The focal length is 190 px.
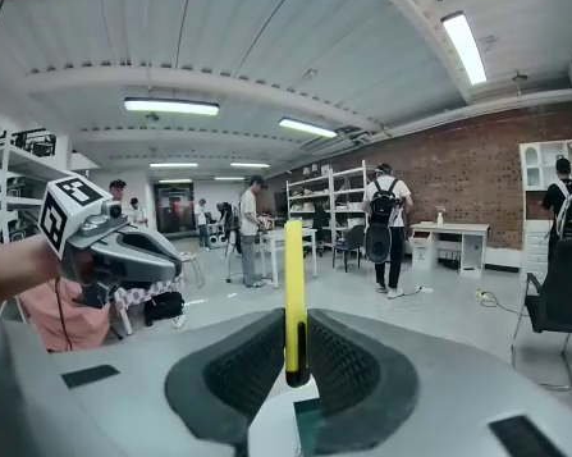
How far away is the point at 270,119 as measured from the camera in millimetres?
3782

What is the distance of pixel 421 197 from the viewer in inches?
136.11

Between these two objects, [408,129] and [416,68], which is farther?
[408,129]

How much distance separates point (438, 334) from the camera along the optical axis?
143.1 cm

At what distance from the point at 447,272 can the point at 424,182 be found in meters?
1.819

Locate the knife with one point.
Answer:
[293, 292]

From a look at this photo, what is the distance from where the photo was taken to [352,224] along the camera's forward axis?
435.8cm

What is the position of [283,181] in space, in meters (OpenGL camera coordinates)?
(-0.094, 1.632, -6.546)

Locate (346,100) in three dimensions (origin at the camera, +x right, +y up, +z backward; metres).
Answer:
(1.082, 2.312, -2.986)

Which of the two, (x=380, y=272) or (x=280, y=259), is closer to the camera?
(x=380, y=272)

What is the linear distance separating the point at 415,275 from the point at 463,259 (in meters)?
0.896

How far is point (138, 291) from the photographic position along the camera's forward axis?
6.255 feet

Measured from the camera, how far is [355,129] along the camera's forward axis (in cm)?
413.4

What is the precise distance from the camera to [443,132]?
2815 millimetres

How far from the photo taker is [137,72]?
1606mm

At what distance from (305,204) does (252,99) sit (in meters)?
3.733

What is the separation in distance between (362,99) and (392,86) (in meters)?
0.594

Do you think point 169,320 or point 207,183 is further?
point 207,183
